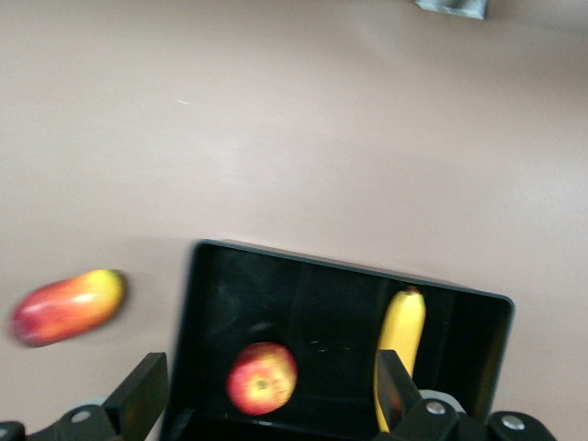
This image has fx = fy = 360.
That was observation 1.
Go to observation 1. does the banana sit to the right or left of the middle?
right
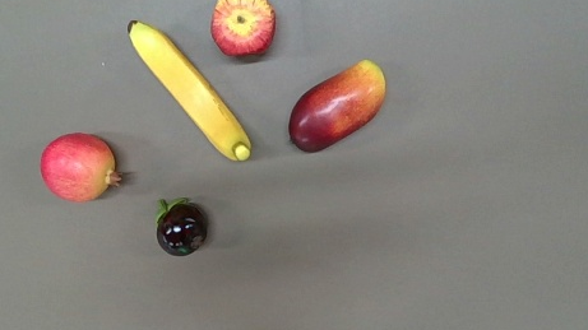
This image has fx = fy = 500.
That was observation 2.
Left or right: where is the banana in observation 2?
left
